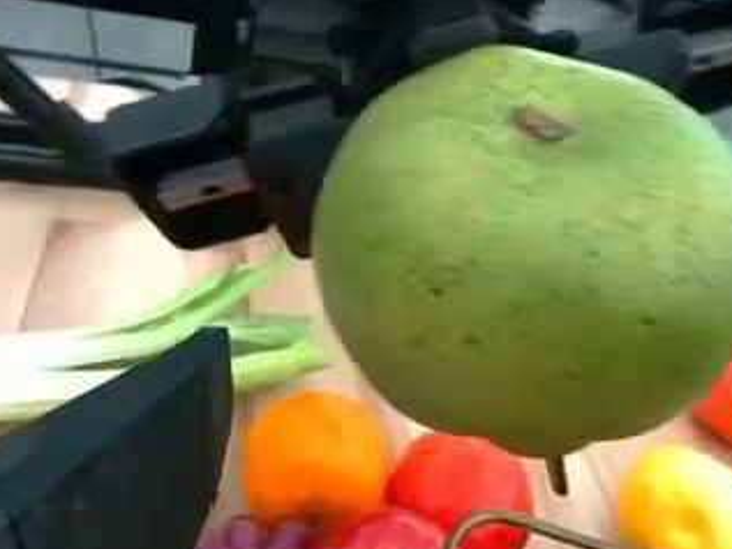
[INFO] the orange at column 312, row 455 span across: 72 mm
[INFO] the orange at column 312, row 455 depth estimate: 348 mm
